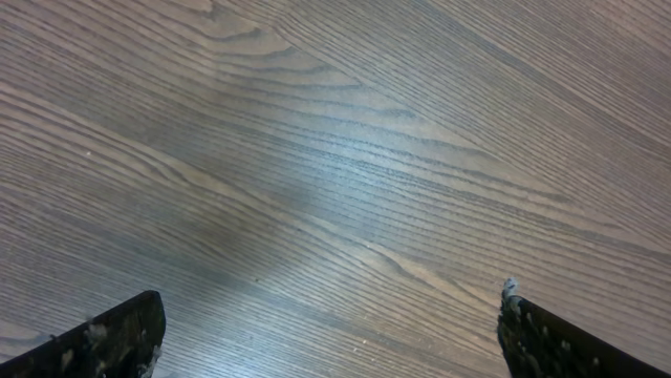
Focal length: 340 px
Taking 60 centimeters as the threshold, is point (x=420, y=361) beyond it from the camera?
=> No
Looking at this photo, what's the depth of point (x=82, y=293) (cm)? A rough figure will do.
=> Roughly 26 centimeters
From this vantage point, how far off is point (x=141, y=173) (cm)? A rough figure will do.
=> Roughly 26 centimeters
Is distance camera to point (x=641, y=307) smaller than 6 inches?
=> No
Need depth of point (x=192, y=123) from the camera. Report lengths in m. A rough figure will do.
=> Roughly 0.27 meters
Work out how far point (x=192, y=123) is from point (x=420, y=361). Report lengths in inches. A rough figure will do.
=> Roughly 12 inches
